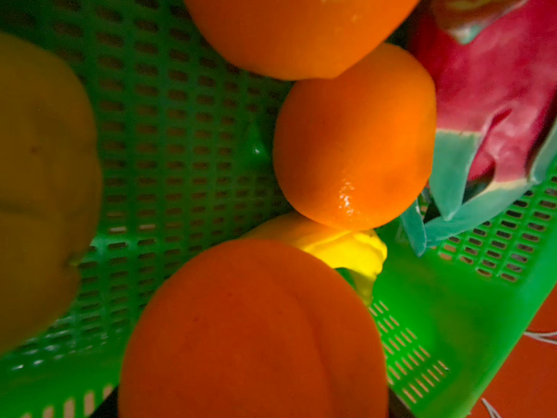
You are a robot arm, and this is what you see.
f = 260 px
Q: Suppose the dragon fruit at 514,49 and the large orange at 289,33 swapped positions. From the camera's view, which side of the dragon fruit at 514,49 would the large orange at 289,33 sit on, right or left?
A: right
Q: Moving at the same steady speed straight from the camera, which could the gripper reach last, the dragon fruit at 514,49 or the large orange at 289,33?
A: the dragon fruit
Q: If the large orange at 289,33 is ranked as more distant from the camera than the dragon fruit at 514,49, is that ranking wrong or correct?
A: wrong
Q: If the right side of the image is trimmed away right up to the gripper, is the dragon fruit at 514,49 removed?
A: yes
